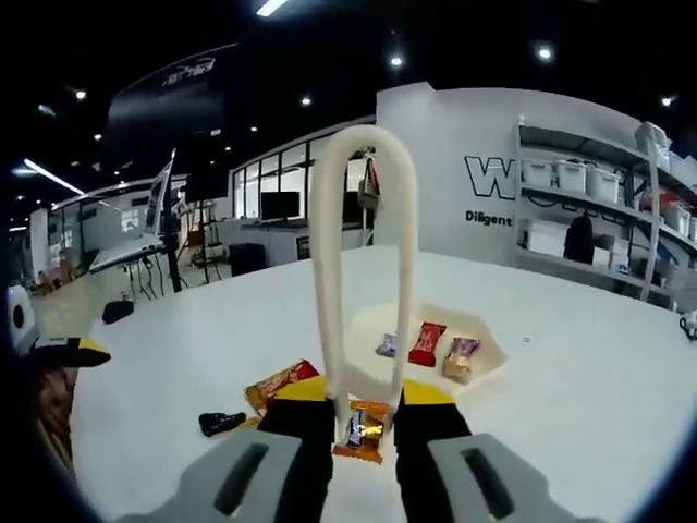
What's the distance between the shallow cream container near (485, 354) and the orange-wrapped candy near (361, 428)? Approximately 22.0cm
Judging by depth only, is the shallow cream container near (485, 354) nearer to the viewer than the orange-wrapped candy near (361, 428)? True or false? False
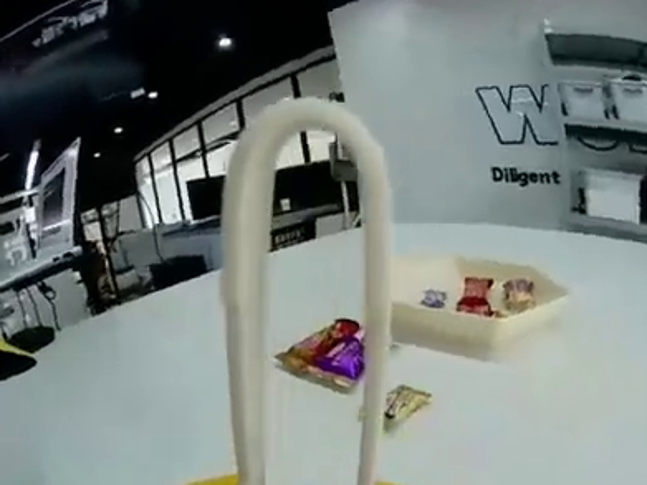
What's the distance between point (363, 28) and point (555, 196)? Approximately 192.4cm
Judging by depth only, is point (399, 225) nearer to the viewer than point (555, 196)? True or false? True
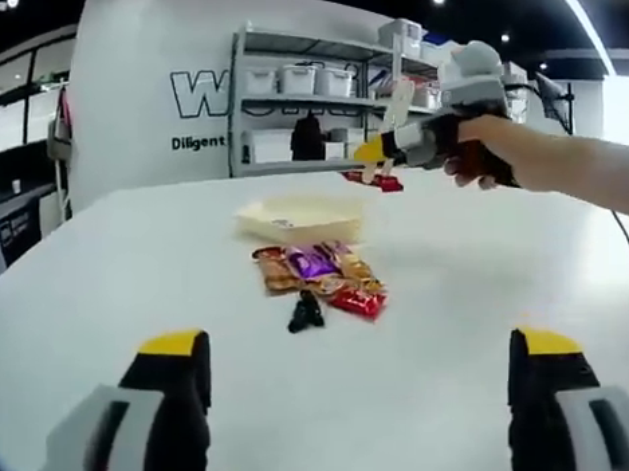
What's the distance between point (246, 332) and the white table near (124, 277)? Approximately 20.0cm
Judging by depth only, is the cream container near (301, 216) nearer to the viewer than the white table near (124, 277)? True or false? False
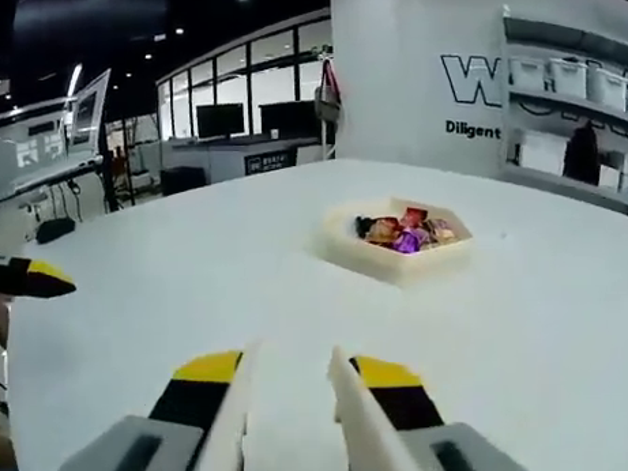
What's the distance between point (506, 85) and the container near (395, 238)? Approximately 182.1cm
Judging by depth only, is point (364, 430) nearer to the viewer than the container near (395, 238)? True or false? True
